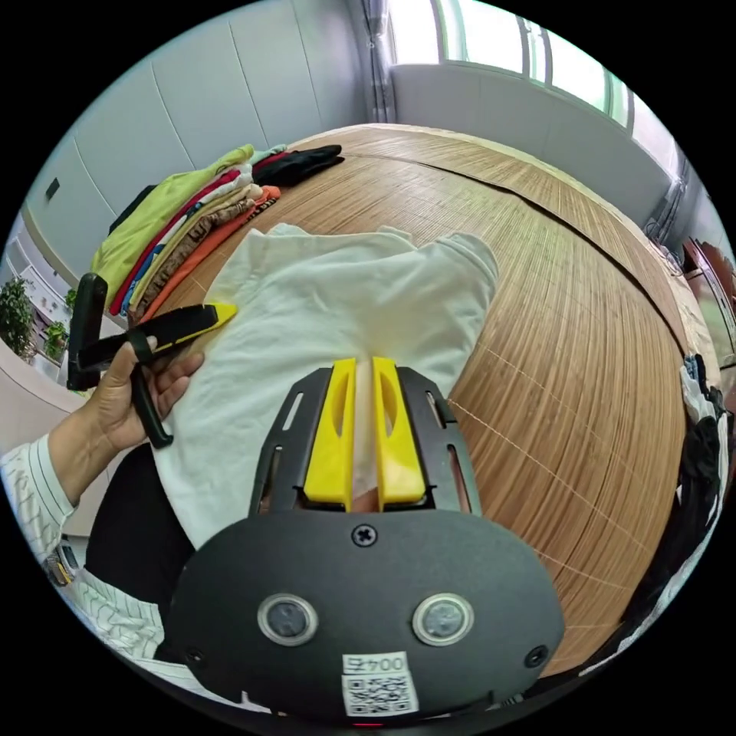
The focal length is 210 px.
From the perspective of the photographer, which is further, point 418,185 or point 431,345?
point 418,185

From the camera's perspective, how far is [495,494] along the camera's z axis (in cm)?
14.3

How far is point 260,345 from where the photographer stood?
0.184 m

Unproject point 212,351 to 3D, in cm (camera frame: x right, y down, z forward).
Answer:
(-17.1, -2.4, 19.4)

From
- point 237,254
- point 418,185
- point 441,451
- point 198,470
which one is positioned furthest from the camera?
point 418,185

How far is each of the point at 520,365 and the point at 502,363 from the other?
0.022 metres

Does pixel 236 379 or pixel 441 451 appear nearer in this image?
pixel 441 451

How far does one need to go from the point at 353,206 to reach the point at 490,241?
0.239m

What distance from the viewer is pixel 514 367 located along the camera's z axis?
184mm

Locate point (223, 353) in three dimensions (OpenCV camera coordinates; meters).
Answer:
(-0.150, -0.021, 0.188)

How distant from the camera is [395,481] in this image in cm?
6.3

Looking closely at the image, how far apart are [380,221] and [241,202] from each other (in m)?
0.302

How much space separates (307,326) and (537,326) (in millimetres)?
252

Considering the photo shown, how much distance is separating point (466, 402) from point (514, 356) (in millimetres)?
77

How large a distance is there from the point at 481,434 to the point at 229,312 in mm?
287

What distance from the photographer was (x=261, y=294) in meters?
0.210

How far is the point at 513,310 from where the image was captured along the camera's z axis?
20.9cm

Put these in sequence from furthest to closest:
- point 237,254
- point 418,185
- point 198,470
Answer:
point 418,185, point 237,254, point 198,470

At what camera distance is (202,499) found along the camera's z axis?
0.462 feet

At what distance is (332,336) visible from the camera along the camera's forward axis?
17.9 centimetres

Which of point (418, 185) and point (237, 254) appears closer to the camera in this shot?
point (237, 254)

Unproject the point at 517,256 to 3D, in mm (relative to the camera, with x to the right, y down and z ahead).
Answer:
(217, -172, 242)

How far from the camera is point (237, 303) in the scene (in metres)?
0.217
